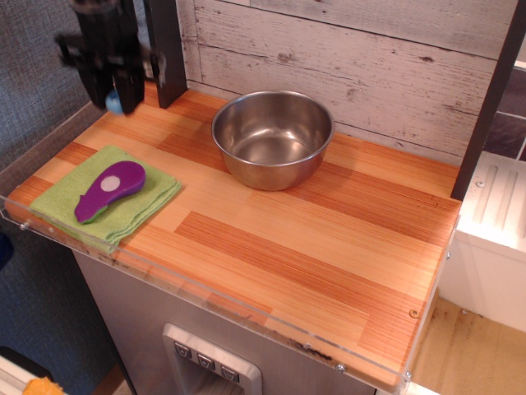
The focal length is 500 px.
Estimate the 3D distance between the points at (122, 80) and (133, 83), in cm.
0.9
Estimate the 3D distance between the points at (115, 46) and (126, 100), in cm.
5.2
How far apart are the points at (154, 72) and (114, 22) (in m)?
0.051
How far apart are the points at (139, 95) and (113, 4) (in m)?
0.097
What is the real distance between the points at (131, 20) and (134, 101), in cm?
7.0
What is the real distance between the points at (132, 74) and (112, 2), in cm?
6.2
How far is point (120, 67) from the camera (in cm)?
44.5
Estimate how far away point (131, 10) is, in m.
0.436
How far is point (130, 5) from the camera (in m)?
0.432
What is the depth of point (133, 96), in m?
0.453
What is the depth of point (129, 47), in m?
0.434
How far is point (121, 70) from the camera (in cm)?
43.6
